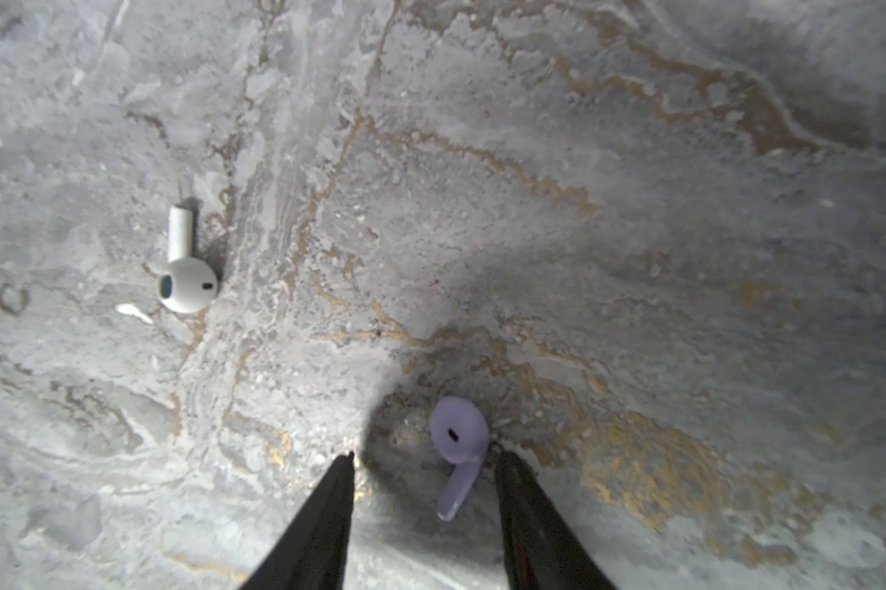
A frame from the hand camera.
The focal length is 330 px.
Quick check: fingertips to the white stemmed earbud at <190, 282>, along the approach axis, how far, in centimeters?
Something like 2.7 centimeters.
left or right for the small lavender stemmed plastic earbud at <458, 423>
Going by the photo, right.
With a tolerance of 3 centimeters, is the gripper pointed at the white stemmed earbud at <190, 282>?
no
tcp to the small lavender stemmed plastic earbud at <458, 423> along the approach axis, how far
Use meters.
Something like 0.007 meters.
